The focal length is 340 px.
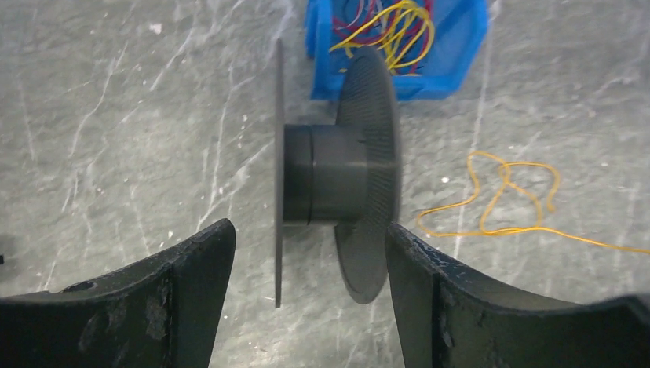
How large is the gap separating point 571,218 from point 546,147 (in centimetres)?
9.4

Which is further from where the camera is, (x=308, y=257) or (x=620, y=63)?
(x=620, y=63)

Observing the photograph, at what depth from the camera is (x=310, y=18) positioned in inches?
12.42

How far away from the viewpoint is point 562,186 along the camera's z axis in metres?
0.421

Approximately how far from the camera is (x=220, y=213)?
35.6 cm

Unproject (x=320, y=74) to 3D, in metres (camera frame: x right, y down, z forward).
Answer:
(-0.004, -0.102, 0.314)

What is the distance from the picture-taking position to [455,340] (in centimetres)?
7.1

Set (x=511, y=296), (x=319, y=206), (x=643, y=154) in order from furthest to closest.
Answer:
(x=643, y=154) > (x=319, y=206) > (x=511, y=296)

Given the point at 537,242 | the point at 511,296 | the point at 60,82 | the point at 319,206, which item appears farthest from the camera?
the point at 537,242

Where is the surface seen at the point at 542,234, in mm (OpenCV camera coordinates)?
(266, 61, 411)

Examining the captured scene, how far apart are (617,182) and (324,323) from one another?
41.3 cm

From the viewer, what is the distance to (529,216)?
41.0 cm

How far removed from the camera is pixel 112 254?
0.336 metres

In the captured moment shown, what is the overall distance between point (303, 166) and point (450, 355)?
0.179 metres

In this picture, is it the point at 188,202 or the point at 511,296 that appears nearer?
the point at 511,296

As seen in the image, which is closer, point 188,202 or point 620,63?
point 188,202

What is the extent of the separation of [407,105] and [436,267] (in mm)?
336

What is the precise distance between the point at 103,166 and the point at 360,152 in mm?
270

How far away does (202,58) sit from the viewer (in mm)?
369

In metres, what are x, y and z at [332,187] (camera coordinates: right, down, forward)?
(0.005, 0.003, 0.244)

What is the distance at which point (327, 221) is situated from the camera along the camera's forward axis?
0.261 metres

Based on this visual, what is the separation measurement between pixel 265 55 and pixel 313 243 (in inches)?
8.51

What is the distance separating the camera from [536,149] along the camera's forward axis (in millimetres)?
421
